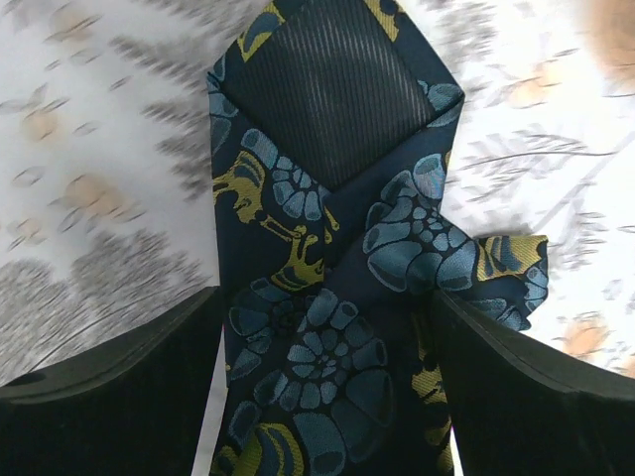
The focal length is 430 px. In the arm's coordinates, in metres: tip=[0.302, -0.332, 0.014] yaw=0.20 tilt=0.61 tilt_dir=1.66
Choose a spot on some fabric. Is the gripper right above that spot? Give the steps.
Fabric: at (339, 253)
Spot straight below the gripper: (328, 296)
Offset right in the picture ≈ 0.004 m
Offset up in the picture ≈ 0.015 m
Picture right, in the arm's axes = (cos(yaw), sin(yaw)) = (cos(0.20), sin(0.20)) = (0.980, 0.199)
Picture up, in the arm's axes = (-sin(yaw), cos(yaw)) = (-0.199, 0.980)
Move = offset right × picture right + offset up × picture up = 0.004 × (0.980, 0.199) + 0.015 × (-0.199, 0.980) = (0.001, 0.015) m
New position = tip + move = (0.302, -0.332) + (0.001, 0.015) = (0.303, -0.317) m
Length of the move = √(0.001² + 0.015²) = 0.015 m
Lined up (within 0.02 m)? 0.015 < 0.02, so yes
